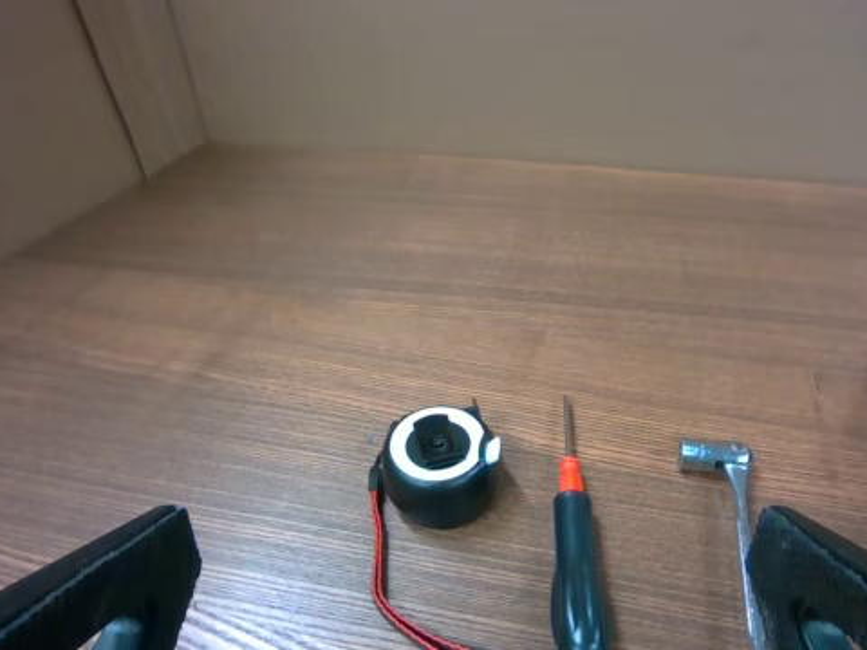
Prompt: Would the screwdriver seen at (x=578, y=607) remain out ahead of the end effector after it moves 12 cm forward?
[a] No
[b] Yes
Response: [a] No

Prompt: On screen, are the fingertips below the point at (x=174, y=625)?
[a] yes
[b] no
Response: [b] no

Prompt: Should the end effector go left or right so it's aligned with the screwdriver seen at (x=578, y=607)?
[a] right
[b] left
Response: [a] right

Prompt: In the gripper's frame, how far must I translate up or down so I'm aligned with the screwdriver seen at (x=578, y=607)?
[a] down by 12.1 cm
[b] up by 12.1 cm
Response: [a] down by 12.1 cm

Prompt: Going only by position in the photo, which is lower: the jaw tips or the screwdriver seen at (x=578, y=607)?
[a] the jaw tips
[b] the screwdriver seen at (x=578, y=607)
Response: [b] the screwdriver seen at (x=578, y=607)

